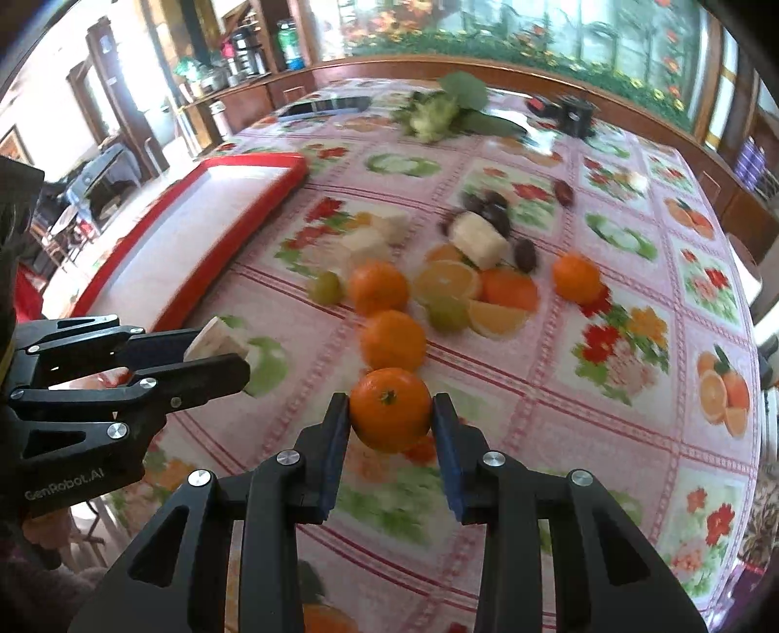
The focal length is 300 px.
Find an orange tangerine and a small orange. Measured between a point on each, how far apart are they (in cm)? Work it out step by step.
Orange tangerine: pixel (493, 322), depth ≈ 18.2 cm
Small orange: pixel (377, 284), depth ≈ 16.7 cm
Offset in the image plane ≈ 7.6 cm
Depth offset = 18.2 − 16.7 = 1.5 cm
Distance = √(offset in the image plane² + depth offset²) = √(7.6² + 1.5²) = 7.7 cm
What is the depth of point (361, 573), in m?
0.112
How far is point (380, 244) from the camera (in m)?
0.185
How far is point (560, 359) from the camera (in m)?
0.163
